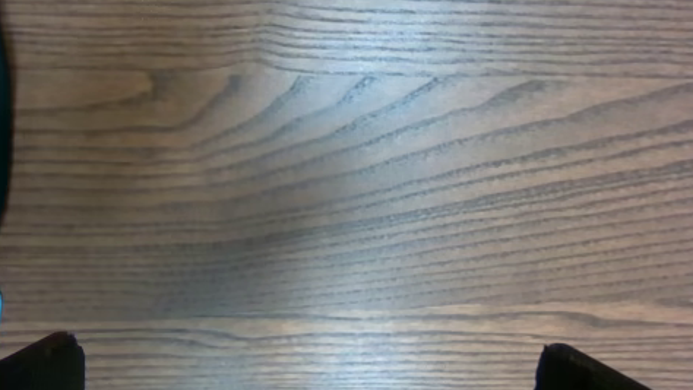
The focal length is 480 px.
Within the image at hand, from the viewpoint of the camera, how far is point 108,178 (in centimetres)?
21.5

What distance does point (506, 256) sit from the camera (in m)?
0.258

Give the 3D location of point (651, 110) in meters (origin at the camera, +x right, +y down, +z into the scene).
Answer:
(0.154, -0.043, 0.251)

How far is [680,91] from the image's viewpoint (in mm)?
251

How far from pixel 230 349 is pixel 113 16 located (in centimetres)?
17.1

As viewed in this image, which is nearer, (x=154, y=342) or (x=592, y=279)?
(x=154, y=342)

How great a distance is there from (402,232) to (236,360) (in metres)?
0.110

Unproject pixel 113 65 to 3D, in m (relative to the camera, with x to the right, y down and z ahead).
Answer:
(-0.104, -0.058, 0.204)

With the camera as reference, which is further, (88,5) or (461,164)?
(461,164)

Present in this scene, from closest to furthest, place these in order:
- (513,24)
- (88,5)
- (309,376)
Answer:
(88,5), (513,24), (309,376)

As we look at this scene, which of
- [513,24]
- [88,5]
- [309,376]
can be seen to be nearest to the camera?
[88,5]

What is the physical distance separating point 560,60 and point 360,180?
11.3 centimetres

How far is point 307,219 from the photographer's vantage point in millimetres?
235

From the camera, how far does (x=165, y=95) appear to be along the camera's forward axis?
21.1 centimetres

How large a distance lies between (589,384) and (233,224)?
17.7 cm

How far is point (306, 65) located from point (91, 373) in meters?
0.191

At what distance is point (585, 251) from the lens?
26.5 cm

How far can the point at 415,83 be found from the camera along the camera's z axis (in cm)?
22.8

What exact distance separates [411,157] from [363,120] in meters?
0.030

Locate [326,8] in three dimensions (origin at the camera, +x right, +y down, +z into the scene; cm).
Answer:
(-0.9, -8.4, 21.3)

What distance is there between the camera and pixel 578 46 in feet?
0.776

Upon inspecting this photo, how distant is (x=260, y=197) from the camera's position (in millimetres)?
229

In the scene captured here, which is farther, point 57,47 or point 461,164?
point 461,164
